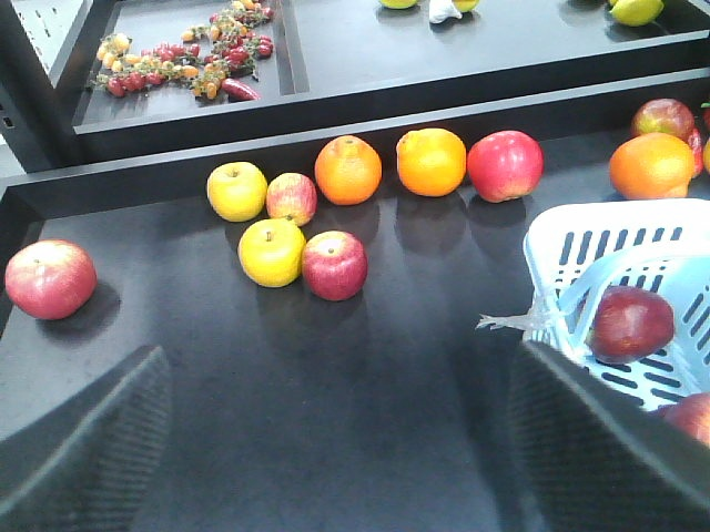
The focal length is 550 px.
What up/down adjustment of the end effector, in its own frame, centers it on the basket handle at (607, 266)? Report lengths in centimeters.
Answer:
Down by 8.6cm
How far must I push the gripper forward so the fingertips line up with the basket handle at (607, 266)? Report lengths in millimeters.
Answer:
248mm
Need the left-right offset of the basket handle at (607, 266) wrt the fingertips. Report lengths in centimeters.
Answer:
Right by 19.0cm
